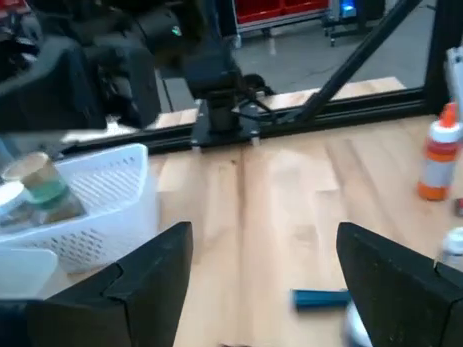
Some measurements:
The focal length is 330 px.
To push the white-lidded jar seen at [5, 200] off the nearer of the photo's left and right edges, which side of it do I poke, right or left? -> Right.
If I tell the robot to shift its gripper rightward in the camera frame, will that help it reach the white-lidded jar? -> No.
